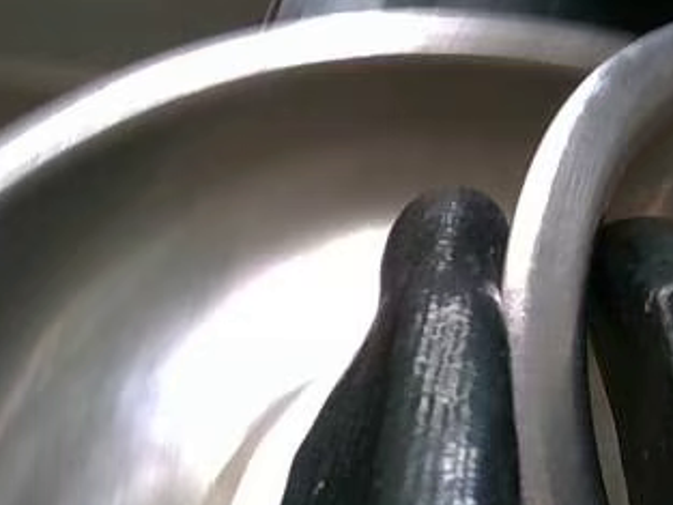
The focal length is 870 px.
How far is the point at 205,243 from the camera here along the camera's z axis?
0.492 ft

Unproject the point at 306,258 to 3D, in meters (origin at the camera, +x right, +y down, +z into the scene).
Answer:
(-0.005, 0.001, 0.156)

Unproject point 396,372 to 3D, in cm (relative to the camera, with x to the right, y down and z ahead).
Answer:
(0.5, 0.9, 6.6)

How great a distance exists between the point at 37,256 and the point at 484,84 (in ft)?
0.28

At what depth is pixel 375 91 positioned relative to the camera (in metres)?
0.16

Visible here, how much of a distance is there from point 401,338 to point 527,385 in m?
0.01

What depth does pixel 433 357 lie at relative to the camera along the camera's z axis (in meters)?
0.07

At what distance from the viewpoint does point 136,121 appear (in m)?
0.14

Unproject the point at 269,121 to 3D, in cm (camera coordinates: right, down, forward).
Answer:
(-1.1, -2.3, 15.4)

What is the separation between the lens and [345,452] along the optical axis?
0.206 feet

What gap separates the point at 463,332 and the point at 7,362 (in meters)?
0.08

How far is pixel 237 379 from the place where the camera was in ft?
0.47

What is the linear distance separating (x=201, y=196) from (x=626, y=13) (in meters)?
0.13

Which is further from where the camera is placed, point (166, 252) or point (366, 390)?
point (166, 252)

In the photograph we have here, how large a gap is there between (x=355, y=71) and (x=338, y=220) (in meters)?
0.03

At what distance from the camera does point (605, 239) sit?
3.39 inches

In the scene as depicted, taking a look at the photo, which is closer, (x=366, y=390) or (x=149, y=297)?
(x=366, y=390)

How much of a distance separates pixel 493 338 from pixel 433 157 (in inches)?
3.79

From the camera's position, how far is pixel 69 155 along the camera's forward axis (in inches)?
5.46

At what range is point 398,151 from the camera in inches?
6.40

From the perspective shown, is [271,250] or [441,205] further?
[271,250]

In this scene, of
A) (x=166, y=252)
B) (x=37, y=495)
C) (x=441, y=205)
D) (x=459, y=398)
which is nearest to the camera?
(x=459, y=398)

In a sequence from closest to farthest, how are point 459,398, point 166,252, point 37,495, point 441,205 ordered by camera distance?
point 459,398
point 441,205
point 37,495
point 166,252
